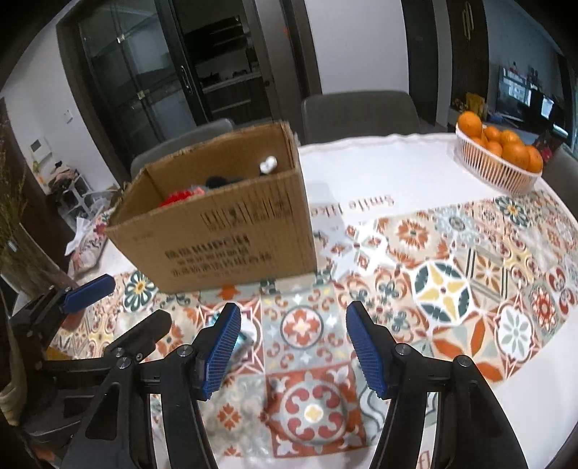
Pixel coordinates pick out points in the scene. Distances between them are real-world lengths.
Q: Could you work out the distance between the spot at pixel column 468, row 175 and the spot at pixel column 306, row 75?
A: Straight line: 106.0 cm.
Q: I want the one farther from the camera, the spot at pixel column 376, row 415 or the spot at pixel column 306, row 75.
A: The spot at pixel column 306, row 75 is further.
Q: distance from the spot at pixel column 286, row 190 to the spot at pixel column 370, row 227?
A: approx 18.0 cm
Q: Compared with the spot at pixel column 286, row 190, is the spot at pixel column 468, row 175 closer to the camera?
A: no
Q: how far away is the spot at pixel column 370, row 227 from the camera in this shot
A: About 31.3 cm from the camera.
